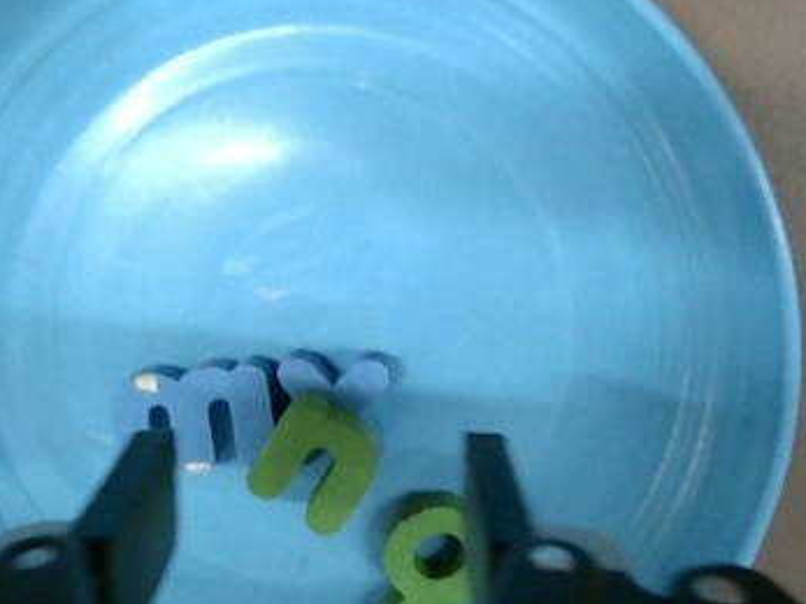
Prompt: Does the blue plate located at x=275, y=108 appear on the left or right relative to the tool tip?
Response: left

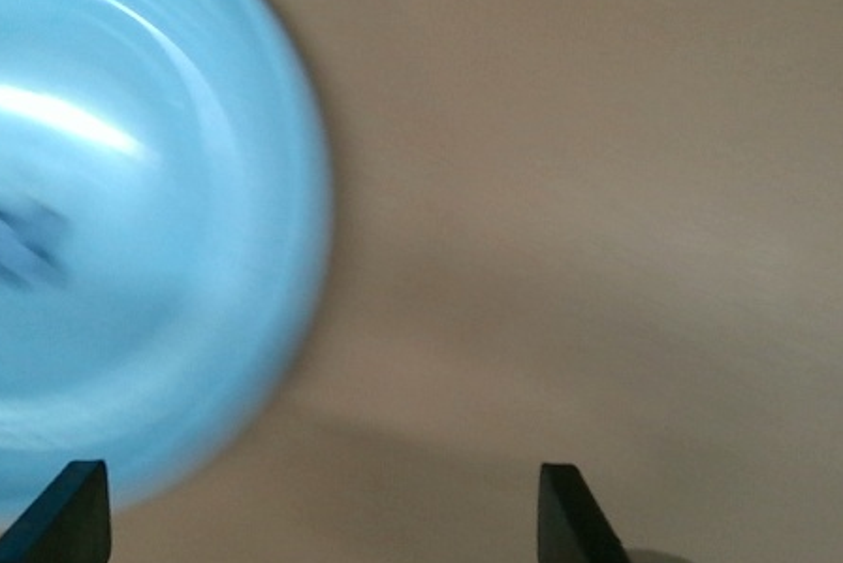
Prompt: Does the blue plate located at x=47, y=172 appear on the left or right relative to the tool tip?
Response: left

